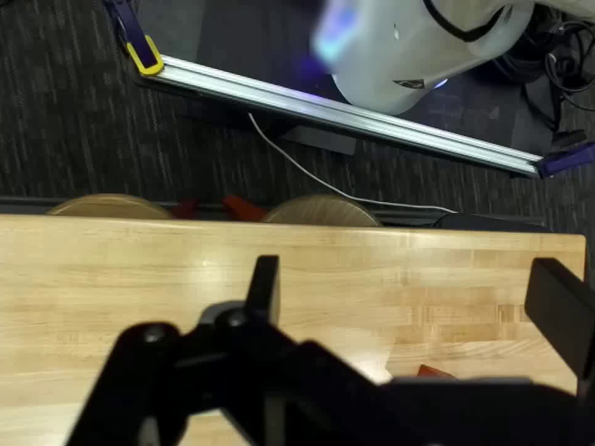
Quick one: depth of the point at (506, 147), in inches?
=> 24.9 in.
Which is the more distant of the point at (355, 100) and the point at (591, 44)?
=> The point at (591, 44).
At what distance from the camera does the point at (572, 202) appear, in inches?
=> 77.7 in.
